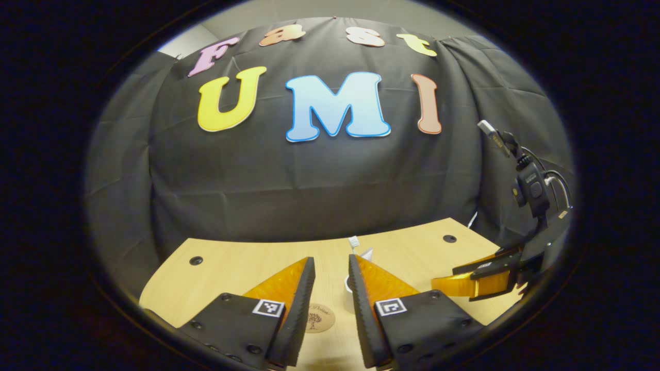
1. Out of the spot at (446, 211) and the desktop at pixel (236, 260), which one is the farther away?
The spot at (446, 211) is further.
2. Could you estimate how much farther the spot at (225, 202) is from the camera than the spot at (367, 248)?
Just about 3.1 in.
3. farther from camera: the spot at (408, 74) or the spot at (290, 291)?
The spot at (408, 74) is the farther one.
